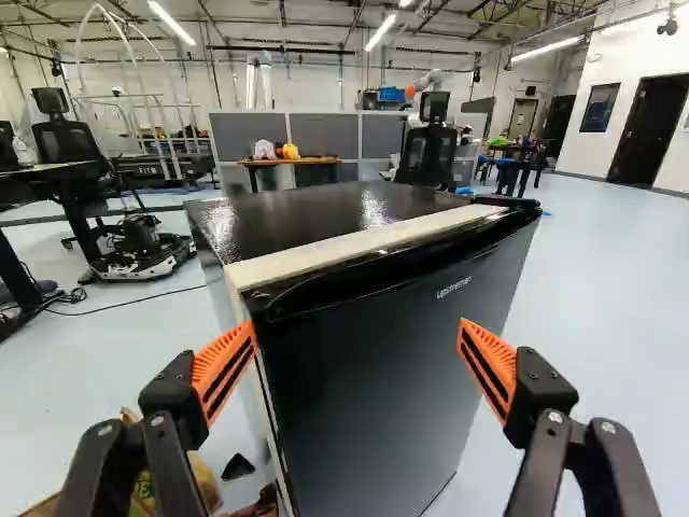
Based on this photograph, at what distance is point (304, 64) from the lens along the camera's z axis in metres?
5.590

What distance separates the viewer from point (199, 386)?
120 mm

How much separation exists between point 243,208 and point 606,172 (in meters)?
7.772

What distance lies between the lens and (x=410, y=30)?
19.501 ft

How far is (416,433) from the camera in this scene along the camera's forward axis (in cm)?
40.7

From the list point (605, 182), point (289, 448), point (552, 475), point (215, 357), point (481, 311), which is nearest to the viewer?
point (552, 475)

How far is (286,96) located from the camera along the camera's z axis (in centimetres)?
583.8

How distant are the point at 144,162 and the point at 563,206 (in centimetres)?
635.9

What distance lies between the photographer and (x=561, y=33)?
18.927ft

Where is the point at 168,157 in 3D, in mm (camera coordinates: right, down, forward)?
(-3055, -1810, 4175)

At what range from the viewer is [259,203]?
0.415m

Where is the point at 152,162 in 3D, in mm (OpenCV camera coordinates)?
(-3243, -1699, 4070)

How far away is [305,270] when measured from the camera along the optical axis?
212mm

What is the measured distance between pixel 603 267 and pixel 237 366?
104.19 inches

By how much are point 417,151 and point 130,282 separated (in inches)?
85.86

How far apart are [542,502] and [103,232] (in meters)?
2.976

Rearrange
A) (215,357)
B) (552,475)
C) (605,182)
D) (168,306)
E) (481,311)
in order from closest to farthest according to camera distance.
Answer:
(552,475) < (215,357) < (481,311) < (168,306) < (605,182)

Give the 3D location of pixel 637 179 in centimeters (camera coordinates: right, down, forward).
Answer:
(555.5, -174.7, 488.9)

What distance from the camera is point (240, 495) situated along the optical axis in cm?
69.0

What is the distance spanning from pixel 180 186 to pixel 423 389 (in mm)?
5548

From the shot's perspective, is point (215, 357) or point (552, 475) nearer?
point (552, 475)

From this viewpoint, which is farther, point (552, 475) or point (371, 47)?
point (371, 47)

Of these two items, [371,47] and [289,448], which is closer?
[289,448]
